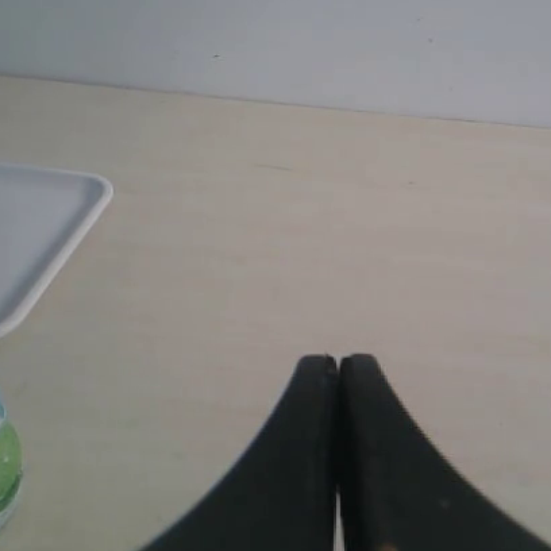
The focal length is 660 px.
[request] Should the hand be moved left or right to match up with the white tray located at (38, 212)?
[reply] left
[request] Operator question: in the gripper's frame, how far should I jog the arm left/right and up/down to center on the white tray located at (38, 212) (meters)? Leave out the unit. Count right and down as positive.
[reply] -0.20, 0.09
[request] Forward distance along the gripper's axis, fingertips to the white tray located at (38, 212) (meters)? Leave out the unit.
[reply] 0.35
